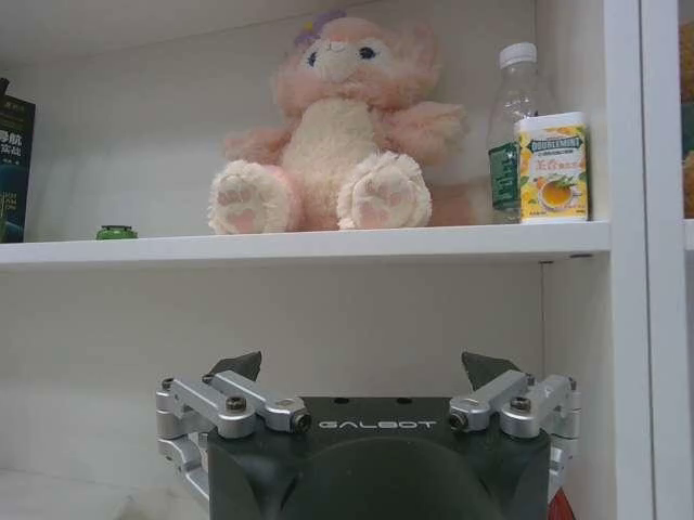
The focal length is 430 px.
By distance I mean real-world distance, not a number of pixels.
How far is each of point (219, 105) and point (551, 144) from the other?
0.464 meters

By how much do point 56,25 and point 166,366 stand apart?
0.504 meters

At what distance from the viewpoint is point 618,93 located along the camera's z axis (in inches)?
9.97

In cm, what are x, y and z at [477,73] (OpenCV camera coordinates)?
(16.0, -22.6, 49.9)

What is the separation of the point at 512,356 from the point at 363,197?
289mm

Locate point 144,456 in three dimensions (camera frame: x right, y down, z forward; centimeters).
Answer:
(-28.9, 28.2, 61.8)

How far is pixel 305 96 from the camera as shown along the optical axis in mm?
440

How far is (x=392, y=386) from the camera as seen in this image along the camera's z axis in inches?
20.47

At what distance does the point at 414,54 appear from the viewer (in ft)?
1.458

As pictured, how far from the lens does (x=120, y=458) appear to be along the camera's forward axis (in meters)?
0.630

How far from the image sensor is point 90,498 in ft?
1.952

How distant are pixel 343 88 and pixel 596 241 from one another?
0.909ft

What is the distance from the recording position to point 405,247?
11.22 inches

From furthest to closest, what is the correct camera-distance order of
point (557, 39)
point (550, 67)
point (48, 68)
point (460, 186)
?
point (48, 68) > point (460, 186) > point (550, 67) > point (557, 39)

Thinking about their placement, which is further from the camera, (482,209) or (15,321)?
(15,321)

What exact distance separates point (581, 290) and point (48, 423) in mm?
774

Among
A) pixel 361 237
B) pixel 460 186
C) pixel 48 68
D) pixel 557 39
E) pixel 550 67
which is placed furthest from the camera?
pixel 48 68

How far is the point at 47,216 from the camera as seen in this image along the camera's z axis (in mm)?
685

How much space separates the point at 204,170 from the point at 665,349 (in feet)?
1.822

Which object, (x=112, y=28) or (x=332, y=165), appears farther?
(x=112, y=28)

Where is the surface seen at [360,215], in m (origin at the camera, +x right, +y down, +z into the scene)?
(0.014, -0.037, 0.321)

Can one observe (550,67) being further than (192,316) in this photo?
No

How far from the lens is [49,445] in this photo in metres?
0.669
